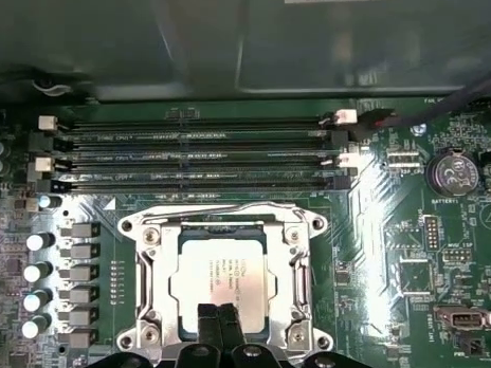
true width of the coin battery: 2.4 cm
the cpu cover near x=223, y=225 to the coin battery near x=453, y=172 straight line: 11.3 cm
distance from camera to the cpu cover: 20.3 cm
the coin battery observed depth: 20.0 cm
